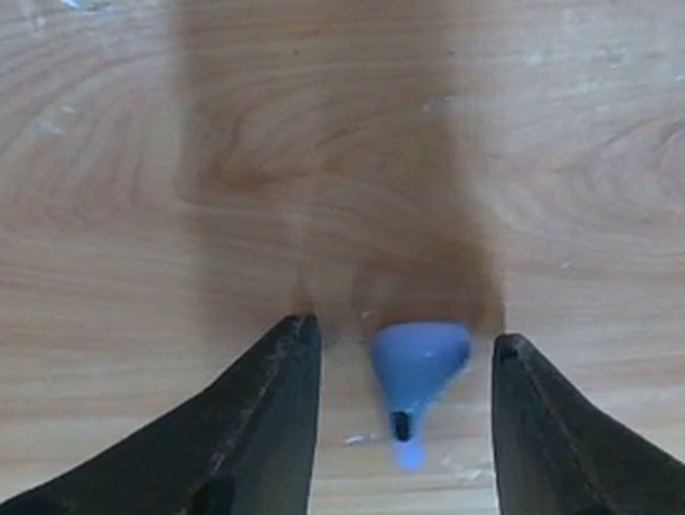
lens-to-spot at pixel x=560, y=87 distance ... 13.0 cm
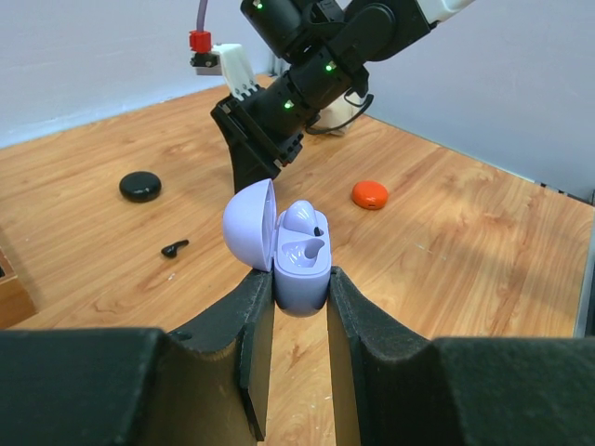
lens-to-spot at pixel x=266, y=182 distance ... 13.6 cm
